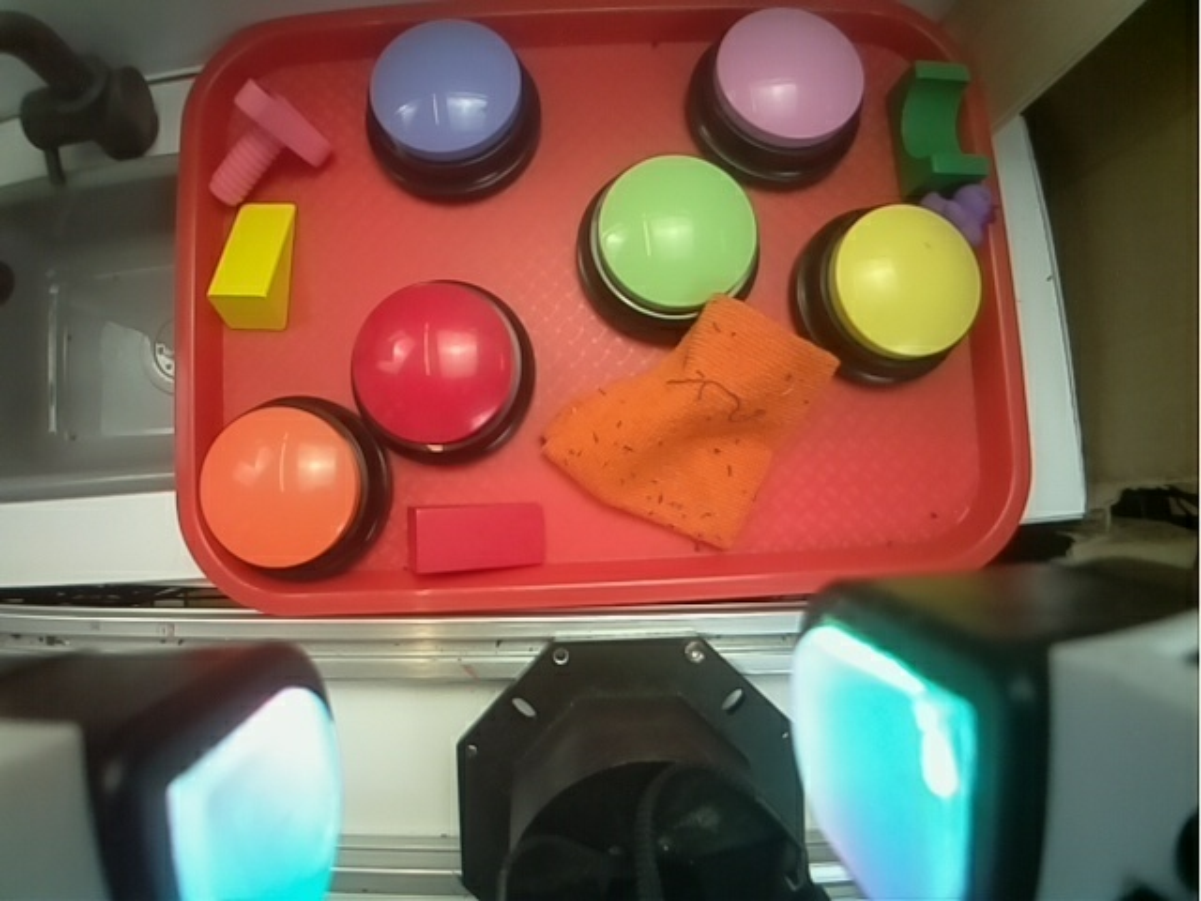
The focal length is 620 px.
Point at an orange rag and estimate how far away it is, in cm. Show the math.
Location: (695, 421)
Edge pixels: (624, 511), (749, 306)
Size in pixels = √((749 − 624)² + (511 − 306)²) = 240 px
Real size ≈ 10.7 cm
Distance from the camera = focal length × real size / size in pixels = 620 × 10.7 / 240 = 27.6 cm
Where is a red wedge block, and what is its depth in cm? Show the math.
Location: (479, 537)
Edge pixels: (410, 540), (543, 536)
Size in pixels = √((543 − 410)² + (540 − 536)²) = 133 px
Real size ≈ 6.2 cm
Distance from the camera = focal length × real size / size in pixels = 620 × 6.2 / 133 = 28.9 cm
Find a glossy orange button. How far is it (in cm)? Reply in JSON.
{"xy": [282, 487], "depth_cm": 26.9}
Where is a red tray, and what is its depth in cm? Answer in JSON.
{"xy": [976, 498], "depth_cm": 29.8}
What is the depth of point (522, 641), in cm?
28.8
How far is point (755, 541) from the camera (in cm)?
29.8
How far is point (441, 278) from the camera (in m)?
0.31
